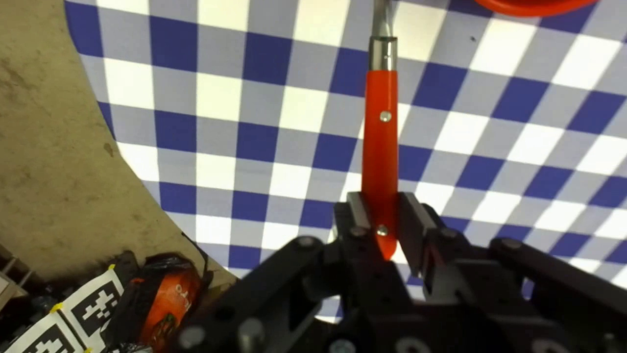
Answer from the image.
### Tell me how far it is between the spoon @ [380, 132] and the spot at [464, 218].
12.5 inches

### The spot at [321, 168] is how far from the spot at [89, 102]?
41.4 inches

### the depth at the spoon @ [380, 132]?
6.3 inches

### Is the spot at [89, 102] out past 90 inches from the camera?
no

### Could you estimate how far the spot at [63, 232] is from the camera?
58.2 inches

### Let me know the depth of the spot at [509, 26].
12.0 inches

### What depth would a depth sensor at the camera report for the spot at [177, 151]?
15.0 inches

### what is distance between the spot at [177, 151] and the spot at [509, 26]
13.2 inches

